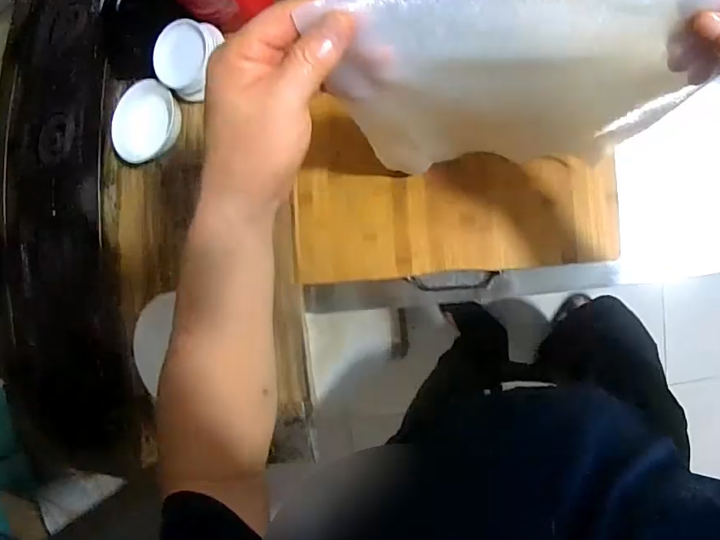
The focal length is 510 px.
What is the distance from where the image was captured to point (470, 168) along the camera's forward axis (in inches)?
25.53

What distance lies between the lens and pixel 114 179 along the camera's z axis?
757mm

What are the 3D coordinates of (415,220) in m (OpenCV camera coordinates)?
(0.074, -0.065, 0.670)

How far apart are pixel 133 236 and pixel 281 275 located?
267mm

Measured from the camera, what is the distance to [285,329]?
2.290ft

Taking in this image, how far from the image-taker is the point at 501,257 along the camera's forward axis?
642 millimetres

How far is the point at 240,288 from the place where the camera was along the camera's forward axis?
0.31 meters

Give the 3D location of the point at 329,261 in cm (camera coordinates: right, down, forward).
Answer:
(-4.2, -1.1, 70.3)

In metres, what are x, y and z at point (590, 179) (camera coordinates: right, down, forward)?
(0.297, -0.119, 0.611)

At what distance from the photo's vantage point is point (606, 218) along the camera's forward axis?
610mm

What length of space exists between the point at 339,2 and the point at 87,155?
637mm

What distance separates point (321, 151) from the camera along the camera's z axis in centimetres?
67.1

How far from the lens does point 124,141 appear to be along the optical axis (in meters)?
0.69

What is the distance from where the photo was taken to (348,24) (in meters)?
0.26
